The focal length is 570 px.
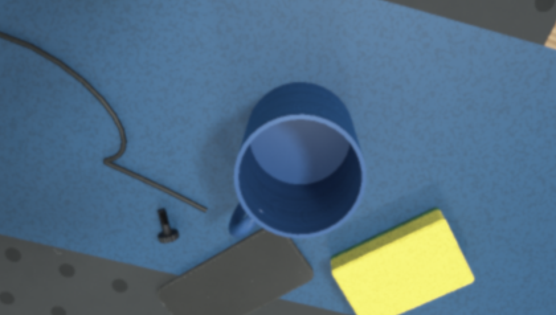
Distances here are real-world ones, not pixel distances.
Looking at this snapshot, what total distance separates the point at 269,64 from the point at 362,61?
7.4 cm

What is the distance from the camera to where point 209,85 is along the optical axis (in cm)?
47.8

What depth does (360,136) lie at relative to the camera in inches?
19.19

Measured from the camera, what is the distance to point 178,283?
1.745ft

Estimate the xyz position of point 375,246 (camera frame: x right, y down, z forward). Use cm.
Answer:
(8.6, 7.9, 49.7)

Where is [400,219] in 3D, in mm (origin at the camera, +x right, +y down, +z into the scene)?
(110, 56, 511)

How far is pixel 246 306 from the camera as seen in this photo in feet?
1.764

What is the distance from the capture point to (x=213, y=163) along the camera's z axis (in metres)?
0.500

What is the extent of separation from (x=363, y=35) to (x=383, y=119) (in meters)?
0.071

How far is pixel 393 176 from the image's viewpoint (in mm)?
498

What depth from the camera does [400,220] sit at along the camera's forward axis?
0.511 metres

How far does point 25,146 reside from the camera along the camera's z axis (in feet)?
1.643
